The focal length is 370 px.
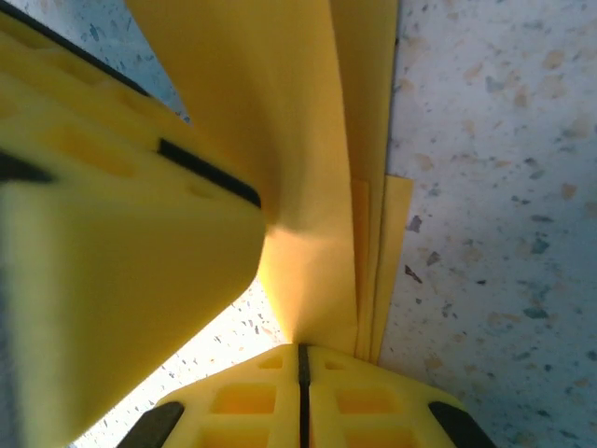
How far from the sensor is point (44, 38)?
6.6 centimetres

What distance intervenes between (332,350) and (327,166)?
0.141ft

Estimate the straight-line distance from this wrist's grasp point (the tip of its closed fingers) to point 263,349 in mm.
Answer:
15

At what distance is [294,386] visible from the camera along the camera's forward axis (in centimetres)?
6.8

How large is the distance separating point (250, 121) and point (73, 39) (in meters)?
0.079

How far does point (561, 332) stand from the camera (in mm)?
59

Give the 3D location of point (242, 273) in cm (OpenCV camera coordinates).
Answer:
(-0.9, 0.8, 6.1)

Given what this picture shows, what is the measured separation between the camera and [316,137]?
0.067 meters

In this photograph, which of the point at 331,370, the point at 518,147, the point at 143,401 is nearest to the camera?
the point at 518,147

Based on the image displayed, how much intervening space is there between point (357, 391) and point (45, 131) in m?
0.065

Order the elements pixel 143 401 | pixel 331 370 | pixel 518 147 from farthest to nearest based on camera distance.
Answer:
pixel 143 401, pixel 331 370, pixel 518 147

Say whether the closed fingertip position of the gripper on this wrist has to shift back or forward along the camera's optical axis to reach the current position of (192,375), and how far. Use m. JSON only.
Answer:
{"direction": "forward", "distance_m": 0.036}

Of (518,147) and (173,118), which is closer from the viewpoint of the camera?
(518,147)

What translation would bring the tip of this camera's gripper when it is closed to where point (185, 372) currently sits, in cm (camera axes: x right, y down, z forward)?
(-4.3, 1.8, 3.8)

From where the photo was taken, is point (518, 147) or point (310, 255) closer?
point (518, 147)

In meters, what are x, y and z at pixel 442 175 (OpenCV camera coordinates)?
(0.024, -0.009, 0.062)

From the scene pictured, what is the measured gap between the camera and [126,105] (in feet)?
0.218

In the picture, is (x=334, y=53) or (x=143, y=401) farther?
(x=143, y=401)

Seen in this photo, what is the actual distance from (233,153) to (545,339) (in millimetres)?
68

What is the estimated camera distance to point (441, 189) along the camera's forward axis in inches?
2.48

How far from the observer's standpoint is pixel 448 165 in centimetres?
6.1

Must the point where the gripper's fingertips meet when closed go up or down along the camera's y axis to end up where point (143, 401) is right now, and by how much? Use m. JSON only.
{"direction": "down", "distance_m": 0.042}

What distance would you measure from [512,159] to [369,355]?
0.161ft

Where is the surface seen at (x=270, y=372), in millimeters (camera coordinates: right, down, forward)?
(-6, 29, 73)

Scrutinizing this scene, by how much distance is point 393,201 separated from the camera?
0.068 metres

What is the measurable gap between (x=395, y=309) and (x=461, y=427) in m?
0.024

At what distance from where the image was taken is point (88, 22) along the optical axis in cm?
10.5
